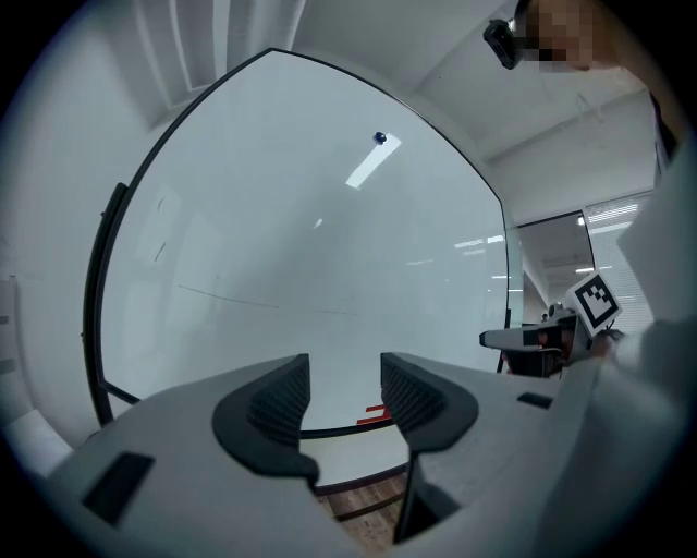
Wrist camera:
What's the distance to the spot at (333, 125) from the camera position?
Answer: about 27.7 centimeters
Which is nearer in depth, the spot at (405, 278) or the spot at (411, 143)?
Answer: the spot at (405, 278)
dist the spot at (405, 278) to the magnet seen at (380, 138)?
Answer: about 33.6 centimeters
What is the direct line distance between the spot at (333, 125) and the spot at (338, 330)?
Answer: about 40.7 centimeters
